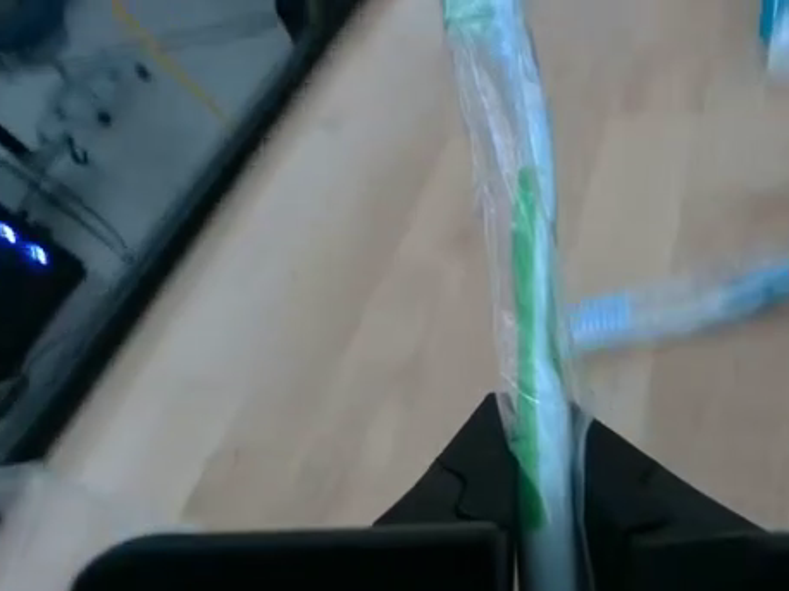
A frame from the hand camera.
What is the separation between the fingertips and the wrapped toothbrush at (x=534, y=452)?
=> 0.029 metres
